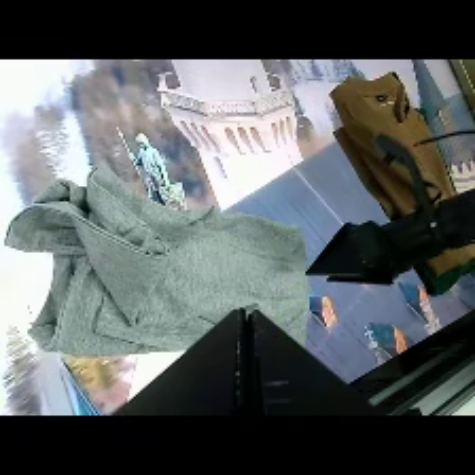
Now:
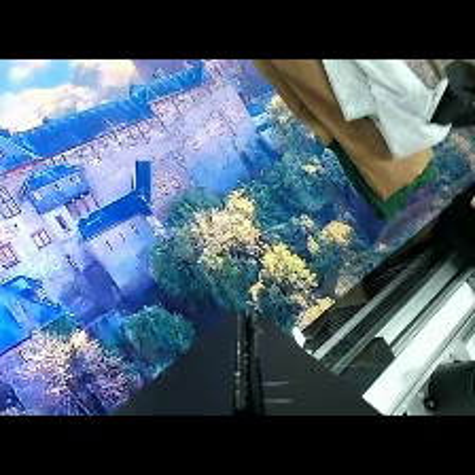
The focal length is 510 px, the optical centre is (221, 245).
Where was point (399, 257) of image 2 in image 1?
[443, 335]
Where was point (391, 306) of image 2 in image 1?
[430, 379]
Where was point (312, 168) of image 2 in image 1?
hidden
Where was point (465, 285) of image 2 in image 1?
out of view
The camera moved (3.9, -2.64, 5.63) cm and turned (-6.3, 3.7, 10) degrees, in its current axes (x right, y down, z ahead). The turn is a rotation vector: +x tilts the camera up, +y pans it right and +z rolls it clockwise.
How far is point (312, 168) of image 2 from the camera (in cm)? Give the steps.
In image 1: hidden, so can't triangulate
Depth by eye ≈ 75.0 cm
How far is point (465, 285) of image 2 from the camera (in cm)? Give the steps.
In image 1: out of view, so can't triangulate
Depth by eye ≈ 85.7 cm
